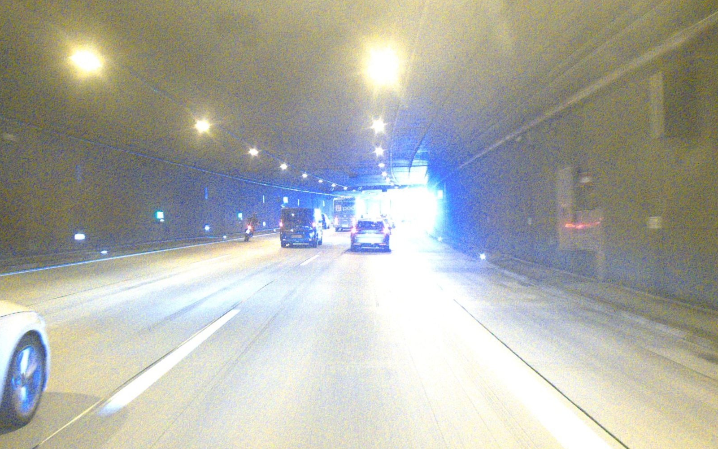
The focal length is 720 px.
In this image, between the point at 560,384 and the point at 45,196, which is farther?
the point at 45,196

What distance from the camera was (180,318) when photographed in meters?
11.0

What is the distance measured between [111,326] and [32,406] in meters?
4.37

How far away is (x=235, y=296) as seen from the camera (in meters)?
14.3

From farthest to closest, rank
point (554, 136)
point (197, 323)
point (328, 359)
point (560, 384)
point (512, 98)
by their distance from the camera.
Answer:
1. point (512, 98)
2. point (554, 136)
3. point (197, 323)
4. point (328, 359)
5. point (560, 384)

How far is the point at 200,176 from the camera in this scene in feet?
152

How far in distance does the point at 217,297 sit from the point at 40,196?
43.7 feet

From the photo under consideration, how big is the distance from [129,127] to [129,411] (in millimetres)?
23760

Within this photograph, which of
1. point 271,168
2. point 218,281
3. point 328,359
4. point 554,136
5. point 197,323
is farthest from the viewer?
point 271,168

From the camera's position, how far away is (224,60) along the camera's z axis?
17022 mm

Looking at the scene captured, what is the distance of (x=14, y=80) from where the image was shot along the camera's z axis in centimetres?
1859

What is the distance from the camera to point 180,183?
41.7 metres

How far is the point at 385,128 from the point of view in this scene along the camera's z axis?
31012mm

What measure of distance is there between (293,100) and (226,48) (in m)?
7.16

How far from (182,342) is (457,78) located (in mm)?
13201

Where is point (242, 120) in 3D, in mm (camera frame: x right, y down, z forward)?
(-4375, -3703, 27161)

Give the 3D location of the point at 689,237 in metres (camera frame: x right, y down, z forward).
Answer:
(5.35, 0.20, 11.64)

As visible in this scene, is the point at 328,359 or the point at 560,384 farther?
the point at 328,359

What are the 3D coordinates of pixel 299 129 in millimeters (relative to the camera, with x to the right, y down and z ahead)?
(-2518, -3837, 30769)

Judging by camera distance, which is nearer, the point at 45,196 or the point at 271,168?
the point at 45,196

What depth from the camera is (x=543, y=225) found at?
21153 mm

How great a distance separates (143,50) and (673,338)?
11968mm

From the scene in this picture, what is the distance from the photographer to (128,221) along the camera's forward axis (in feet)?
108
